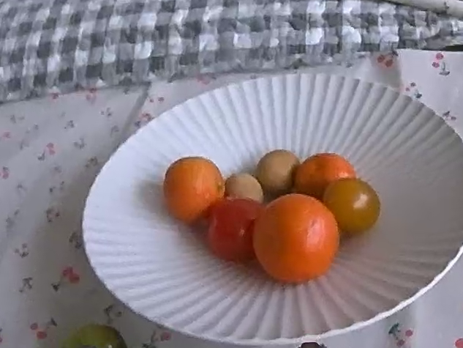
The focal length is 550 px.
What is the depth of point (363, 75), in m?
0.388
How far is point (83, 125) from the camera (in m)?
0.454
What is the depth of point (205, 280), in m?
0.277
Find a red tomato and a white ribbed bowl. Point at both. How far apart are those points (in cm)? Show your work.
Red tomato: at (232, 228), depth ≈ 28.1 cm
White ribbed bowl: at (412, 158), depth ≈ 29.5 cm
Offset across the image ≈ 11.2 cm
Depth offset = 29.5 − 28.1 = 1.4 cm
Distance = √(offset across the image² + depth offset²) = √(11.2² + 1.4²) = 11.3 cm
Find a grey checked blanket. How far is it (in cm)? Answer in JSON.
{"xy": [126, 12], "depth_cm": 49.0}
